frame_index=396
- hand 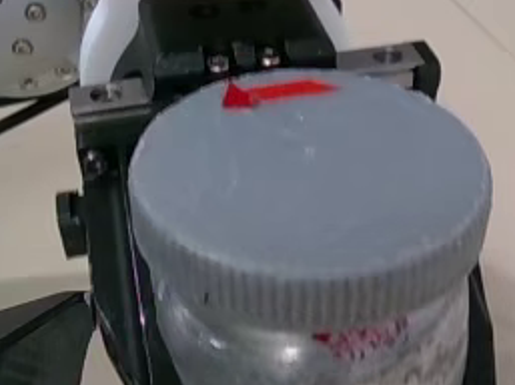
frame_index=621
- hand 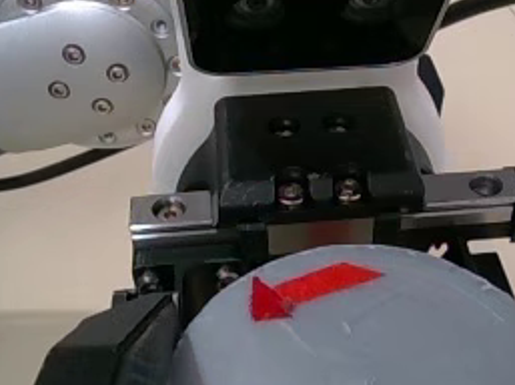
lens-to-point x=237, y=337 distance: 9.5 cm
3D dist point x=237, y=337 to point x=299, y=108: 6.6 cm
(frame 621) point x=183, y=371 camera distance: 9.5 cm
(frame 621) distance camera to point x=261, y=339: 9.4 cm
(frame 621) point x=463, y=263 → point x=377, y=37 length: 4.3 cm
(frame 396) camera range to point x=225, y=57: 15.9 cm
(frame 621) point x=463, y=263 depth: 14.3 cm
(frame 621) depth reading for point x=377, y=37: 13.8 cm
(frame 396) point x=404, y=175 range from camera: 10.1 cm
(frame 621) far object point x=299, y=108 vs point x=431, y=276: point x=299, y=108
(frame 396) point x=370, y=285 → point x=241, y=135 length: 3.2 cm
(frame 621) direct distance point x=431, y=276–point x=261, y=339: 2.5 cm
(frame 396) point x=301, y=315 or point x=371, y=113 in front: point x=301, y=315
